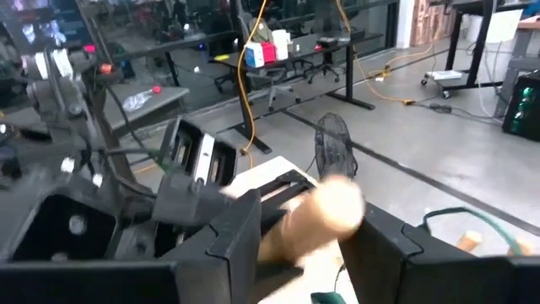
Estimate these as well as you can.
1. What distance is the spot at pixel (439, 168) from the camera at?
about 6.8 feet
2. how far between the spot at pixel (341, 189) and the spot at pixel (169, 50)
about 12.5 feet
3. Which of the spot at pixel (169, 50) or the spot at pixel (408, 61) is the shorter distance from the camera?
the spot at pixel (169, 50)
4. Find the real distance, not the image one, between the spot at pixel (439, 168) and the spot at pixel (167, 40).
about 11.2 feet
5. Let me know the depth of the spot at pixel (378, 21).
about 16.0 feet
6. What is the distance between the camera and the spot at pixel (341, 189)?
about 0.3 feet
